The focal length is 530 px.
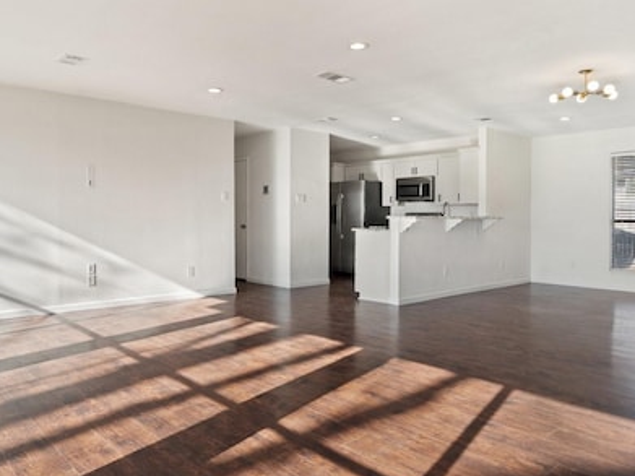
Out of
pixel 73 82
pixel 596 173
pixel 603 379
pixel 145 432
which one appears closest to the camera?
pixel 145 432

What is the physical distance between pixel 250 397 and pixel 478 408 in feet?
4.53

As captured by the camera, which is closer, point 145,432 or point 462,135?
point 145,432

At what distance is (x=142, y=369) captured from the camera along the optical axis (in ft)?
12.7

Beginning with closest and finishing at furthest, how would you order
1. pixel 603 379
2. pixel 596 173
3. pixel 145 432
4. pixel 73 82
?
pixel 145 432
pixel 603 379
pixel 73 82
pixel 596 173

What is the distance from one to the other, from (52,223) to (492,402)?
4.86 m

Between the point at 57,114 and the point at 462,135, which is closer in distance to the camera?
the point at 57,114

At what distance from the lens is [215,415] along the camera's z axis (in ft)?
9.98

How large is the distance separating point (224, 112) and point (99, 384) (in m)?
4.27

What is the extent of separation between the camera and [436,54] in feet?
14.6

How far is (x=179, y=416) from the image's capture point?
3013mm

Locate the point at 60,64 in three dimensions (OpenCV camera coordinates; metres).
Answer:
(-2.35, -1.60, 4.67)

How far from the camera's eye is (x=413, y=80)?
17.4 ft

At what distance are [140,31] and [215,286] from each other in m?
4.10

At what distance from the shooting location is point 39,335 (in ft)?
15.9

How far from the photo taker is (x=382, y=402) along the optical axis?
3301 millimetres

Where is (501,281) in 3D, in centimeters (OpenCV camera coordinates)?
(301, 70, 881)

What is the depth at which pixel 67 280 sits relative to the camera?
19.5 feet

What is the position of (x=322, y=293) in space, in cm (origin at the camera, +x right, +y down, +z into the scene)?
(6, 79, 766)

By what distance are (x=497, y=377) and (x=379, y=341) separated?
1249mm

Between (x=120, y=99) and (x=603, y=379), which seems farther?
(x=120, y=99)

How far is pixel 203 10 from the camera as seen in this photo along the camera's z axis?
3.47 metres

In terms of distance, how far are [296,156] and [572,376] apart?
524 centimetres
